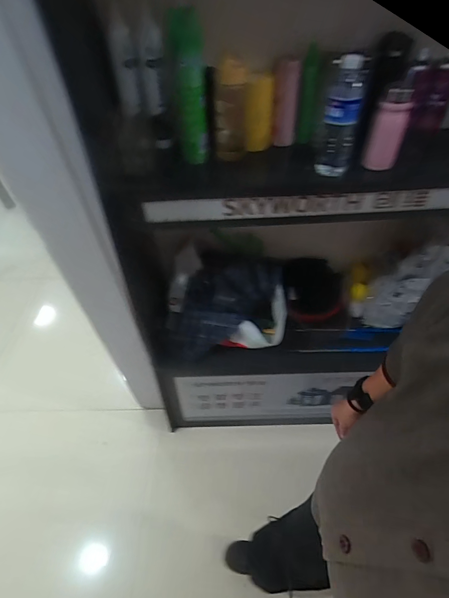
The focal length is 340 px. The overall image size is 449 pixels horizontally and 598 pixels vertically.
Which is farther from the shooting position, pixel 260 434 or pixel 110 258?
pixel 260 434

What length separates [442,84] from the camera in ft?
2.463

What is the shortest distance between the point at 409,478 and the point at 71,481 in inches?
58.78

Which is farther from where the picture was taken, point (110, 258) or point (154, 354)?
point (154, 354)

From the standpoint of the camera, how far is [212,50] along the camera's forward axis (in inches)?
32.10

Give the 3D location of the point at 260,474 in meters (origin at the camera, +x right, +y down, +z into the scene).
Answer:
(0.148, 0.718, 1.398)

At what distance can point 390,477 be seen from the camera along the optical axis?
26.2 cm

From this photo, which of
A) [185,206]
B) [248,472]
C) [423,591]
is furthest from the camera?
[248,472]

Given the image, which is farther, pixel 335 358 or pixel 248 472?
pixel 248 472

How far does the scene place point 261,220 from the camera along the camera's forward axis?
0.845 m

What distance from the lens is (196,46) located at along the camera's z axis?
796 millimetres

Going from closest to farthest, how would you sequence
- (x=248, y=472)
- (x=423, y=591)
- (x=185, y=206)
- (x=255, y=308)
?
(x=423, y=591), (x=185, y=206), (x=255, y=308), (x=248, y=472)

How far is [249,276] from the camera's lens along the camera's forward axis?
3.864 ft

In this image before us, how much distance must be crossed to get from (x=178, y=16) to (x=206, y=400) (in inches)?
46.83

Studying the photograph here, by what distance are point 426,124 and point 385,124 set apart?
0.174 metres

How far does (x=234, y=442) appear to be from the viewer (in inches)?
57.79

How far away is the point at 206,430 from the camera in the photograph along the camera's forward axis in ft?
4.874

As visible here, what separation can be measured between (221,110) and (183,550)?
1.418 meters

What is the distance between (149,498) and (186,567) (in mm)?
264

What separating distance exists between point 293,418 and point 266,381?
1.013 feet

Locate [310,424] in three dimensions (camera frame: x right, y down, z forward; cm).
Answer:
(37.0, 54.4, 147.5)

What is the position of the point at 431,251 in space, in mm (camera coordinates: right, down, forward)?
(636, -147, 1050)

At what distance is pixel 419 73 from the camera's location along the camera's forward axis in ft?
2.378
